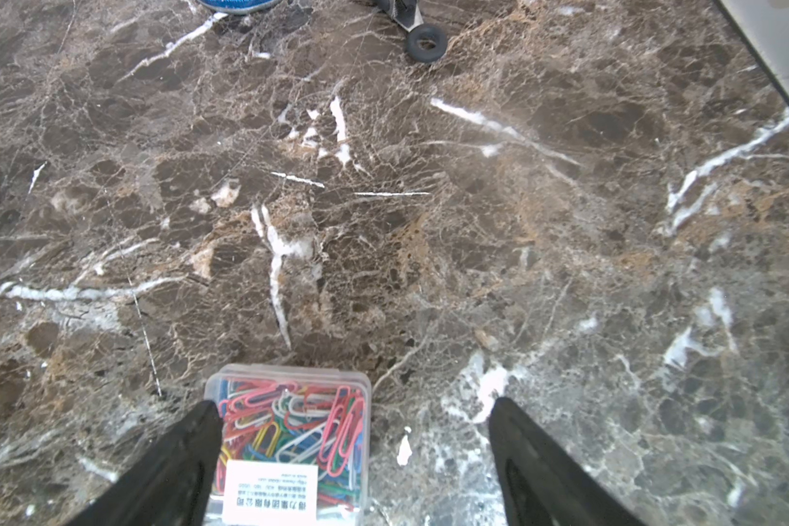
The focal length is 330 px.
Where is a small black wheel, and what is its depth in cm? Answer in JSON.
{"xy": [426, 41], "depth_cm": 19.2}
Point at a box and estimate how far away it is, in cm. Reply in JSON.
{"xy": [290, 476], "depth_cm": 12.4}
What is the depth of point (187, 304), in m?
0.165
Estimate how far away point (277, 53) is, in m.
0.196
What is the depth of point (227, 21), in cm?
20.2
